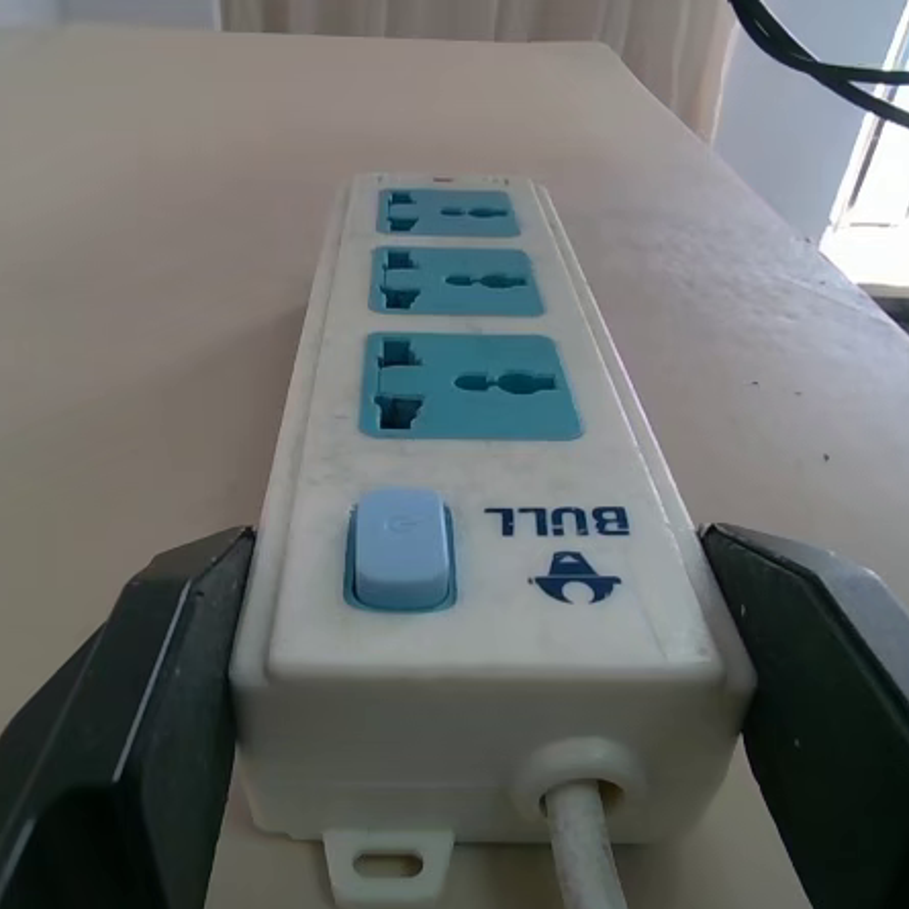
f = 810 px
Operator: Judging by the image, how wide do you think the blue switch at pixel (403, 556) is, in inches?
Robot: approximately 0.4 in
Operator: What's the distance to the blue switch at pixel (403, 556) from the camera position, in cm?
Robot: approximately 9.0 cm
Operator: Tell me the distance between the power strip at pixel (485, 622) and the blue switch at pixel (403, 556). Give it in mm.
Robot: approximately 12 mm
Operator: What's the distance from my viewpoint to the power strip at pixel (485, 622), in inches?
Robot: approximately 3.4 in
